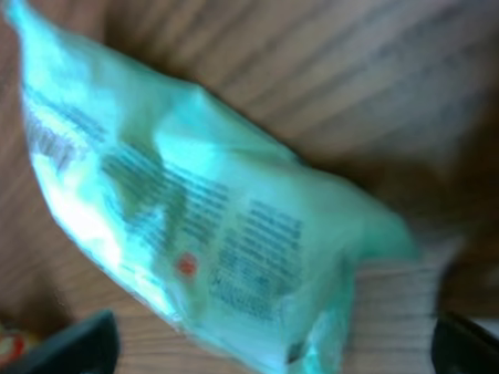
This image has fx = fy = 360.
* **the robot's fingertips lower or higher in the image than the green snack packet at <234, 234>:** lower
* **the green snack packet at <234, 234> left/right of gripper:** left
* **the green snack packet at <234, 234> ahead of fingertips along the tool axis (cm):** 1.1
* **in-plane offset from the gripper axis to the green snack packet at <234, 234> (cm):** left: 1.0, up: 2.3
